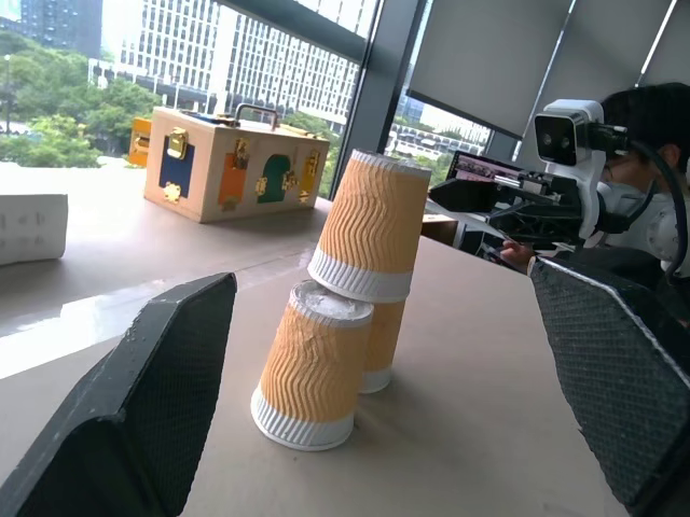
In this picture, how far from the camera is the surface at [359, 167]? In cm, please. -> around 26.5 cm
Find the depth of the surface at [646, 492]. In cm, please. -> around 6.4 cm
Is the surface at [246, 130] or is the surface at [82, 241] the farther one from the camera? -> the surface at [246, 130]
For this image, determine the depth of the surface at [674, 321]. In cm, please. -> around 6.7 cm
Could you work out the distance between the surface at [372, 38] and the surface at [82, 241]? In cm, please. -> around 133.7 cm
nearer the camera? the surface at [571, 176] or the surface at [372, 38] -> the surface at [571, 176]
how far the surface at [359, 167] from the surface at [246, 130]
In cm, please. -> around 38.4 cm
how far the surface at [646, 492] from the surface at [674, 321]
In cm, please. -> around 2.7 cm
